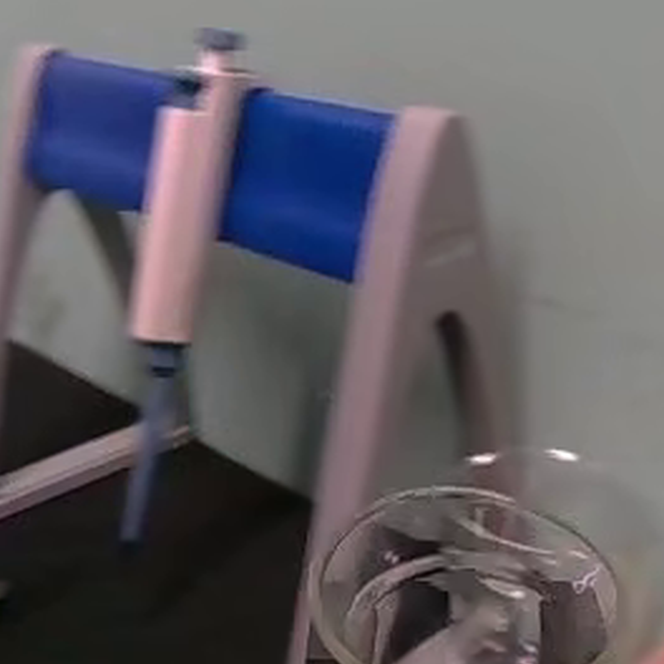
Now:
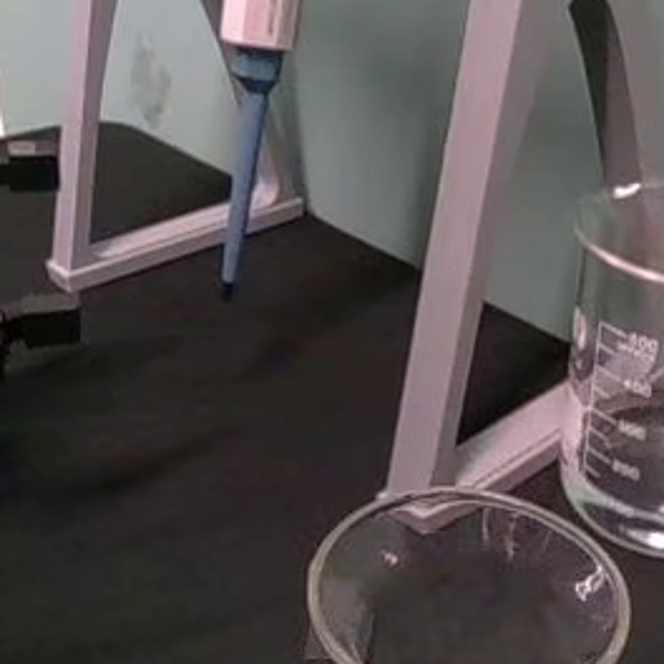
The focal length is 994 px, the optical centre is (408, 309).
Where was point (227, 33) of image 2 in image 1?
[137, 330]
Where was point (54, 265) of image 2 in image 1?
out of view
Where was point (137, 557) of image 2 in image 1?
out of view
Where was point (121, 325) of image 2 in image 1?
[21, 566]
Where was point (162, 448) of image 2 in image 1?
out of view
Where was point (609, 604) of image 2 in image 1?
on the gripper
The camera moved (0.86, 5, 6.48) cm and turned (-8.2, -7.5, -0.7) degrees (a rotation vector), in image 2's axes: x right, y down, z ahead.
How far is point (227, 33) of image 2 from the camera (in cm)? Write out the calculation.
Match in image 1: (137, 330)
Lens distortion: small
With the camera's turn undone = (137, 330) rotated by (8.2, 7.5, 0.7) degrees = (272, 186)
Shift in y = 186 - 33 = 153 px
Pixels from centre = 186 - 309 = -123 px
Depth = (focal length * move down - pixels from centre * move ahead) / shift = (994 * 5 - (-123) * 6.48) / 153 = (4970 - (-797.04)) / 153 = 5767.04 / 153 = 37.7 cm
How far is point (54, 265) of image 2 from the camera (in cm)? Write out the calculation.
Match in image 1: out of view, so can't triangulate
Depth ≈ 55.4 cm
